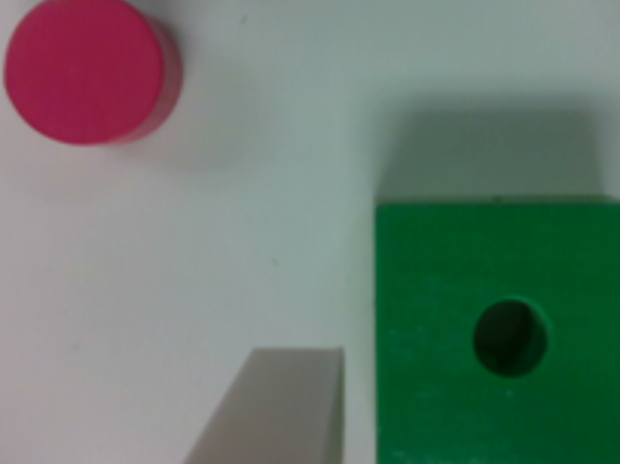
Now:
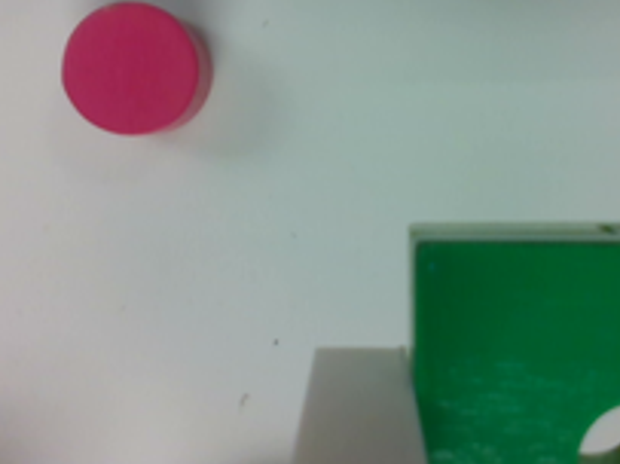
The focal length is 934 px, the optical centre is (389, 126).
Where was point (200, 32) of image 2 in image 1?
[167, 27]
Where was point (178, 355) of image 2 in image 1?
[138, 397]
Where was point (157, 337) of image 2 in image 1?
[114, 376]
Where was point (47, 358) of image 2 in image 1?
out of view
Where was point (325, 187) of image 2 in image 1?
[307, 206]
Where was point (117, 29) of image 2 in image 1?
[69, 22]
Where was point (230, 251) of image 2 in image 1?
[199, 278]
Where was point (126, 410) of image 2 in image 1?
[78, 460]
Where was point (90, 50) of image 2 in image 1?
[37, 46]
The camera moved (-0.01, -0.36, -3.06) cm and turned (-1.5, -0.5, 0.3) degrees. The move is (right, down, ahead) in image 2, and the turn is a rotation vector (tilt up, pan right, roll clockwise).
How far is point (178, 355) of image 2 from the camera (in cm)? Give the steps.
Same point in image 1: (138, 397)
Lens distortion: small
With the camera's turn undone = (138, 397) rotated by (1.5, 0.5, -0.3) degrees = (150, 371)
Parallax in x = 150 - 178 = -28 px
Pixels from centre = 150 - 389 = -239 px
Depth = (focal length * move right - pixels from centre * move ahead) / parallax = (934 * (-0.01) - (-239) * (-3.06)) / (-28) = (-9.34 - 731.34) / (-28) = -740.68 / (-28) = 26.5 cm
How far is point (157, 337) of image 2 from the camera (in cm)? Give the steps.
Same point in image 1: (114, 376)
Lens distortion: small
With the camera's turn undone = (114, 376) rotated by (1.5, 0.5, -0.3) degrees = (126, 351)
Parallax in x = 126 - 157 = -31 px
Pixels from centre = 126 - 389 = -263 px
Depth = (focal length * move right - pixels from centre * move ahead) / parallax = (934 * (-0.01) - (-263) * (-3.06)) / (-31) = (-9.34 - 804.78) / (-31) = -814.12 / (-31) = 26.3 cm
